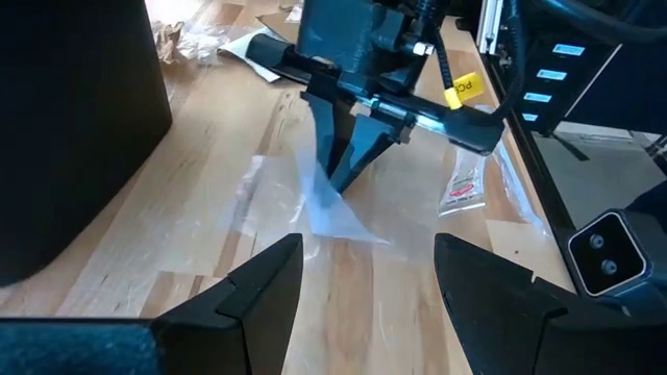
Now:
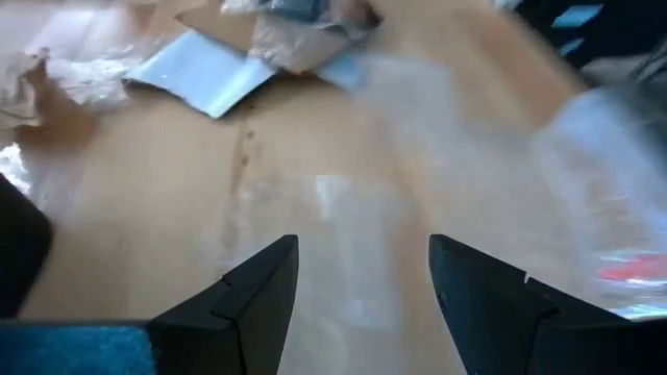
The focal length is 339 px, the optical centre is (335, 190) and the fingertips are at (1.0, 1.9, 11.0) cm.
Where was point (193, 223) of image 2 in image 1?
[246, 132]
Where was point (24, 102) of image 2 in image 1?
[160, 49]
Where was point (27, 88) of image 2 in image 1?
[166, 42]
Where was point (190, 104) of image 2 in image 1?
[256, 71]
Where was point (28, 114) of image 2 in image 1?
[165, 56]
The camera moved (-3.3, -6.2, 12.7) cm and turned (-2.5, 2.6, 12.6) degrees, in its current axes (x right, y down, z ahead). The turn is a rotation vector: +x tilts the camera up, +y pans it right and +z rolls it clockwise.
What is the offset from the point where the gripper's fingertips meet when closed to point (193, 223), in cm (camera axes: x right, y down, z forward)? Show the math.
Match in image 1: (246, 132)
Lens distortion: small
Corrected for the turn = (246, 132) rotated by (2.5, -2.6, -12.6) degrees = (216, 139)
Parallax in y = 139 - 223 = -84 px
Pixels from centre = 139 - 190 = -51 px
Depth = (focal length * move down - pixels from centre * move ahead) / parallax = (339 * (-6.2) - (-51) * 12.7) / (-84) = (-2101.8 - (-647.7)) / (-84) = -1454.1 / (-84) = 17.3 cm
Right of the camera = (x - centre x) * depth / focal length = (193 - 335) * 17.3 / 339 = -7.2 cm
Down from the camera = (y - centre y) * depth / focal length = (223 - 190) * 17.3 / 339 = 1.7 cm
From the fingertips = (right, down, depth) - fingertips = (-7.2, 1.7, 17.3) - (1.0, 1.9, 11.0) = (-8.2, -0.2, 6.3) cm
Would closing now pinch that exact spot? no
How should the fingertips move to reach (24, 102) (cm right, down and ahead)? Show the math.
Match in image 1: (160, 49)
Lens distortion: small
Corrected for the turn = (160, 49) rotated by (2.5, -2.6, -12.6) degrees = (107, 73)
Parallax in x = 107 - 24 = 83 px
Pixels from centre = 107 - 335 = -228 px
Depth = (focal length * move right - pixels from centre * move ahead) / parallax = (339 * (-3.3) - (-228) * 12.7) / 83 = (-1118.7 - (-2895.6)) / 83 = 1776.9 / 83 = 21.4 cm
Right of the camera ~ -20.0 cm
Down from the camera ~ -5.6 cm
From the fingertips = (right, down, depth) - fingertips = (-20.0, -5.6, 21.4) - (1.0, 1.9, 11.0) = (-21.0, -7.5, 10.4) cm
Would closing now pinch that exact spot? no
